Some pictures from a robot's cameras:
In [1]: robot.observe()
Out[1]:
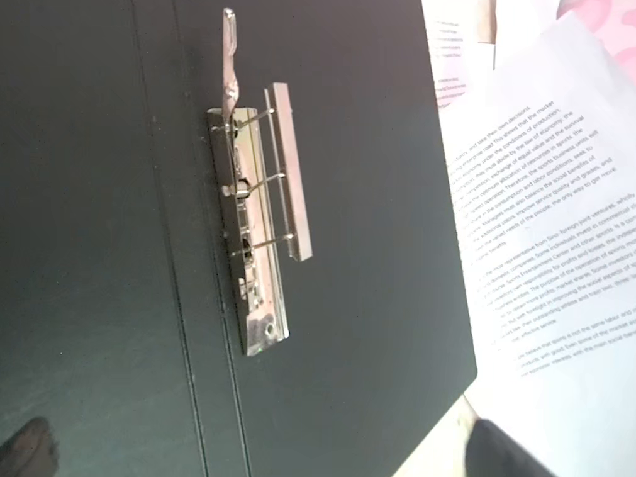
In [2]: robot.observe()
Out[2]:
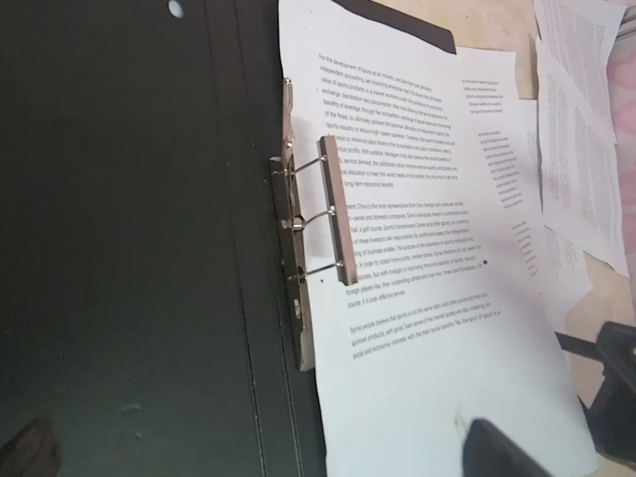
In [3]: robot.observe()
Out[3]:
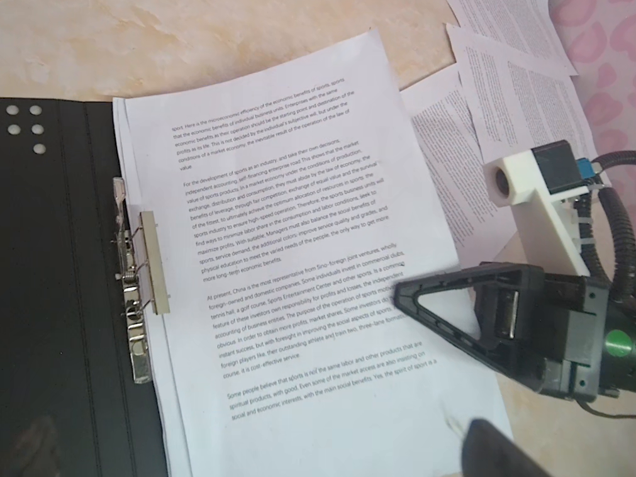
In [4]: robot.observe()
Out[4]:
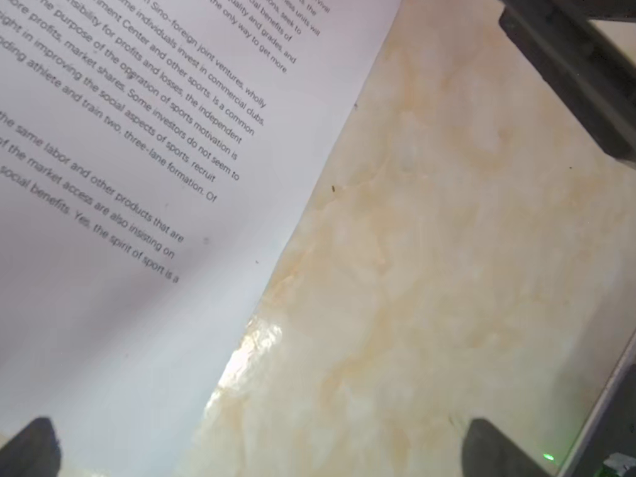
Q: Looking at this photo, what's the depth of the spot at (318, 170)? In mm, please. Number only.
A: 192
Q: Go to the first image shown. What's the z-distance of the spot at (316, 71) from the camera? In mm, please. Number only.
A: 226
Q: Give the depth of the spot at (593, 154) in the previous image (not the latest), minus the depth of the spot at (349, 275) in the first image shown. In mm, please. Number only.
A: 496
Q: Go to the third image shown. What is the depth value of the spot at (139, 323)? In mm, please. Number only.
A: 279
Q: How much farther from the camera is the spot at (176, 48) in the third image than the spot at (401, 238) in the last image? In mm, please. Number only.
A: 140
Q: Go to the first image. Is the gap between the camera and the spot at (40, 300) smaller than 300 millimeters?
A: yes
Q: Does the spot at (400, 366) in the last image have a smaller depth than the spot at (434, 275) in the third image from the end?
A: yes
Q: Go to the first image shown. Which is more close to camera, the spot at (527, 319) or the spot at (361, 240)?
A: spot at (361, 240)
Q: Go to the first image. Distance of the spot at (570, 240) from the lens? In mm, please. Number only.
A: 331
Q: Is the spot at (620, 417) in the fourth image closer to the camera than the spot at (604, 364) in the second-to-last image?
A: no
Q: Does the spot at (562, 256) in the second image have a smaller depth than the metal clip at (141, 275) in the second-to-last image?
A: no
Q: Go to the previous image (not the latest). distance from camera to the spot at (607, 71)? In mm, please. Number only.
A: 789
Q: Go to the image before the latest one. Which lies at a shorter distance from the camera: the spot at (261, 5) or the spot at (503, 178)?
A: spot at (503, 178)
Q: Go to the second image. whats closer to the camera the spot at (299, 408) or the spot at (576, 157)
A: spot at (299, 408)
